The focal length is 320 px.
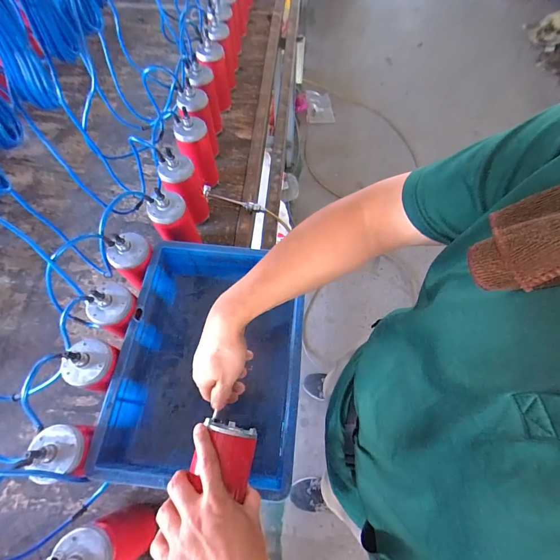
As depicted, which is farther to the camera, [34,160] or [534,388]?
[34,160]

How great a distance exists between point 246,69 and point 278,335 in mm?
953

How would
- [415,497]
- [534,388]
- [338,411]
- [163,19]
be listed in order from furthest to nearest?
[163,19], [338,411], [415,497], [534,388]

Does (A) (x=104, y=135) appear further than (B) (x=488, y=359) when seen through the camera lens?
Yes

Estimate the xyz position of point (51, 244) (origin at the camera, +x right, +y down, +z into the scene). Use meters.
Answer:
(-0.560, -0.086, 0.777)

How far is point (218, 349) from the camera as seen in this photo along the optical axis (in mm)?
402

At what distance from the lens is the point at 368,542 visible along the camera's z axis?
0.372m

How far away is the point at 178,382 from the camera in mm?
585

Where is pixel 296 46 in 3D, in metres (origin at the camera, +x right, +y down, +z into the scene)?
(0.066, -0.960, 1.303)

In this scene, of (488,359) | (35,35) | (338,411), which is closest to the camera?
(488,359)

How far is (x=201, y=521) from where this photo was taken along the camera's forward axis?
34.3cm

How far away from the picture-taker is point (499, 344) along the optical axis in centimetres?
22.1

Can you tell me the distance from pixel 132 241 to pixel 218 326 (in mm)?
307

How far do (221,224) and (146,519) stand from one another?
0.614m

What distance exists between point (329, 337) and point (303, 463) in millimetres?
534

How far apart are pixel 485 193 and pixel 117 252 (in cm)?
56.6

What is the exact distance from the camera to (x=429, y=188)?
1.075ft

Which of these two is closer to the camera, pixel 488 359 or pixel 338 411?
pixel 488 359

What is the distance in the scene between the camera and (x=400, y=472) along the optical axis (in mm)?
313

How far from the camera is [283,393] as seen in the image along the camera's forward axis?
596 mm

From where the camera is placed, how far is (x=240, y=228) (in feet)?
2.665

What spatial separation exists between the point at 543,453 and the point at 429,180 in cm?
25.0

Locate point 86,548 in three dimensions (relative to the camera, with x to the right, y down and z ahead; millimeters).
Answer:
(-243, 336, 398)
